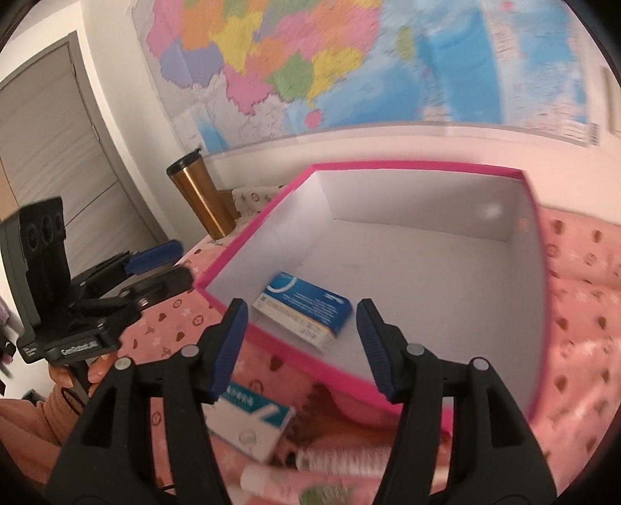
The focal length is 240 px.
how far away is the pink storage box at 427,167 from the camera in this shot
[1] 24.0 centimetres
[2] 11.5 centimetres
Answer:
[1] 24.0 centimetres
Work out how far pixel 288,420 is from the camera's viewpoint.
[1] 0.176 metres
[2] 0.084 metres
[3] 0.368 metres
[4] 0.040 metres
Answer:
[1] 0.176 metres
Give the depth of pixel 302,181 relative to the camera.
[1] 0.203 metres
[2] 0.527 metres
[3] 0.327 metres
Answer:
[3] 0.327 metres
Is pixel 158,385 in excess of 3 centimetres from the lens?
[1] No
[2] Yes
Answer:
[2] Yes
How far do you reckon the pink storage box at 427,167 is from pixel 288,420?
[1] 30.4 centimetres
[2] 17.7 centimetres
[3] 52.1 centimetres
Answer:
[1] 30.4 centimetres
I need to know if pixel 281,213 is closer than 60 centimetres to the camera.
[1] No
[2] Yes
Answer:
[2] Yes
